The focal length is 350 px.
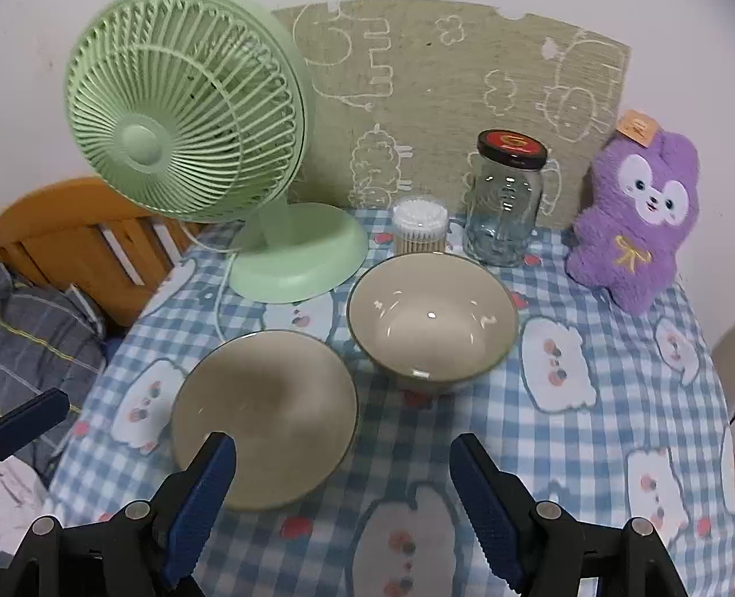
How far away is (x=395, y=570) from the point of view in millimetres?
185

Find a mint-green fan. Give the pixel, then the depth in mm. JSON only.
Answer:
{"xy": [184, 125], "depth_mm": 181}

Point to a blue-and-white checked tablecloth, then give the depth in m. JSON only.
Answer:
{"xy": [603, 441], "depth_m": 0.236}

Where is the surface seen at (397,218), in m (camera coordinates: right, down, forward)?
(0.029, -0.078, 0.336)

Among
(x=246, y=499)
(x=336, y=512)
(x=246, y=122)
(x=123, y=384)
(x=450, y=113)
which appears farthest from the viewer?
(x=450, y=113)

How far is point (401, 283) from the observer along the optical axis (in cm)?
29.6

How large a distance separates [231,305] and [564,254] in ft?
1.32

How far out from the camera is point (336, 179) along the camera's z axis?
0.45 meters

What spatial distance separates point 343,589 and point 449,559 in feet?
0.25

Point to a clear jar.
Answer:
(503, 217)

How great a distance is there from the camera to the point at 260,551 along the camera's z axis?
195 millimetres

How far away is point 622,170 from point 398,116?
25.6 centimetres

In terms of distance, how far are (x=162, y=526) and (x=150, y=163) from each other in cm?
23.4

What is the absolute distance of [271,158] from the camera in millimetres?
224

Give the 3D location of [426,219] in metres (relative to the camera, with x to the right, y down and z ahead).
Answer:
(0.056, -0.075, 0.328)

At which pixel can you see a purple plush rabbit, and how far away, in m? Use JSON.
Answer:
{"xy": [632, 211], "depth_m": 0.283}

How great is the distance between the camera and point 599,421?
0.25 meters

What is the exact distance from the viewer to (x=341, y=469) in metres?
0.24

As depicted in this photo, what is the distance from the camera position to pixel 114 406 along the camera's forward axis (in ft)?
0.92

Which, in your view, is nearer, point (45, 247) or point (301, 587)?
point (301, 587)

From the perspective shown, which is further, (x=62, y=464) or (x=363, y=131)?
(x=363, y=131)
